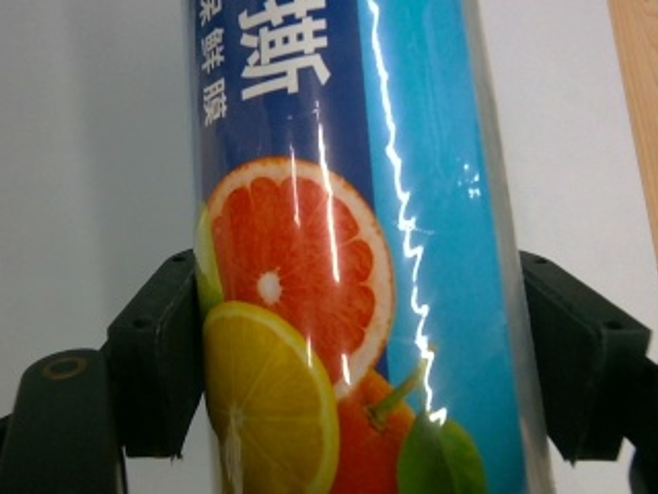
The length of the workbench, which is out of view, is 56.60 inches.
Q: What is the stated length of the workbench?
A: 56.60 inches
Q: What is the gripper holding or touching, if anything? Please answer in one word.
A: Roll
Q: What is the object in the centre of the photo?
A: A packaged roll of cling film
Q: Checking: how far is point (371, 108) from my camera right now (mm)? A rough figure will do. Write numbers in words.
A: sixty-seven millimetres
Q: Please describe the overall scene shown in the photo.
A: A packaged roll of cling film with a blue label, Chinese characters and pictures of citrus fruit stands out in the centre, between two black gripper fingers. Behind it is a plain white surface, with a strip of light wood-coloured surface visible at the upper right.
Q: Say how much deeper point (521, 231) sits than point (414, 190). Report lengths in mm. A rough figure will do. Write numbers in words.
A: two hundred thirty-seven millimetres
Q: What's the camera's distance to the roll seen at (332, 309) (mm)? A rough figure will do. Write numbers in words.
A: sixty-five millimetres
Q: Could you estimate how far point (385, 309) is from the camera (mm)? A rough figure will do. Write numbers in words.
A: sixty-four millimetres
